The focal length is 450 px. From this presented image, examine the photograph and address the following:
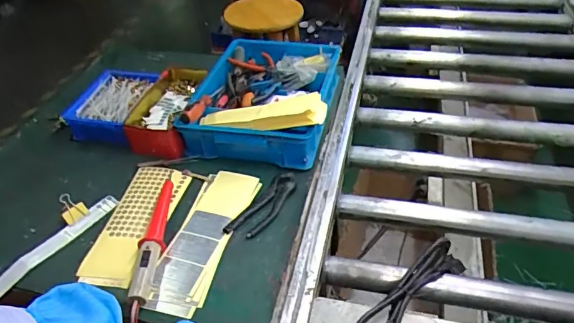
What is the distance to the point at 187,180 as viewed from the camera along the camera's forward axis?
840 millimetres

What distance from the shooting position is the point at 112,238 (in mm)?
747

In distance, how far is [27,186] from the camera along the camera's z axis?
0.836 metres

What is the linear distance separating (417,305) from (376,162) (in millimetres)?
304

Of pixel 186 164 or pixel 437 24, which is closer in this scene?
pixel 186 164

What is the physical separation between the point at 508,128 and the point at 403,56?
1.157 ft

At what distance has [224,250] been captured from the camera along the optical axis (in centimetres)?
72.8

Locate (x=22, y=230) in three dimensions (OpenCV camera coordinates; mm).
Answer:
(-455, 118, 773)

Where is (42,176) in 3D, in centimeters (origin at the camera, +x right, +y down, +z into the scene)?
(-46.8, 2.8, 86.0)

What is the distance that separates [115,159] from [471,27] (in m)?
1.154

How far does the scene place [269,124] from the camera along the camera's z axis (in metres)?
0.805

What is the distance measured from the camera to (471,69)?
1.251m

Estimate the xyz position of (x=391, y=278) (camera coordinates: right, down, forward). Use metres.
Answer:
(0.167, 0.188, 0.719)

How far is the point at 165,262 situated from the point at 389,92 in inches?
29.11

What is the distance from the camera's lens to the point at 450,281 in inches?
28.04

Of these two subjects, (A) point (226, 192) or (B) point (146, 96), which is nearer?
(A) point (226, 192)

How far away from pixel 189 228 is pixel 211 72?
0.401 m

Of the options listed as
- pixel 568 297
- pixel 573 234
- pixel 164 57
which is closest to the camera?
pixel 568 297

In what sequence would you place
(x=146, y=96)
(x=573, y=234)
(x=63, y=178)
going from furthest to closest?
(x=146, y=96) > (x=63, y=178) > (x=573, y=234)

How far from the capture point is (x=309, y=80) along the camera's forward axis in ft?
3.166

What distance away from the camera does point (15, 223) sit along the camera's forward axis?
30.62 inches

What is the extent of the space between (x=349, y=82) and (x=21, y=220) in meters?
0.771
